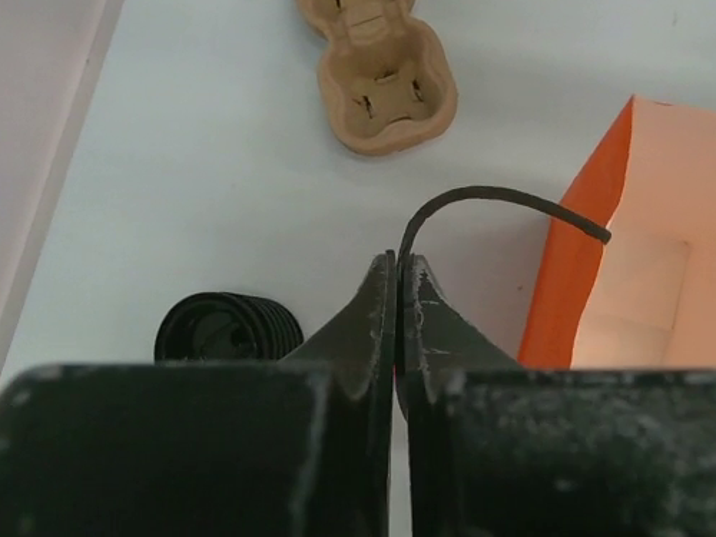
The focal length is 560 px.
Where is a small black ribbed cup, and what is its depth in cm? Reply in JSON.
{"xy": [212, 327], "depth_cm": 42.4}
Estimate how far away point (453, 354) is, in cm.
8.3
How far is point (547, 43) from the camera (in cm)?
49.6
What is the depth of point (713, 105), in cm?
46.4
